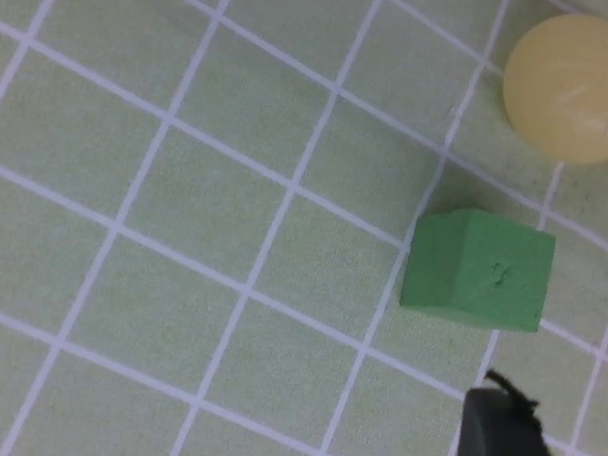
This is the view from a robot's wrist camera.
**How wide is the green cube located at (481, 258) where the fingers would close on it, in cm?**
Around 4.7 centimetres

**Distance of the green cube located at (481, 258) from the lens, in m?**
Around 0.268 metres

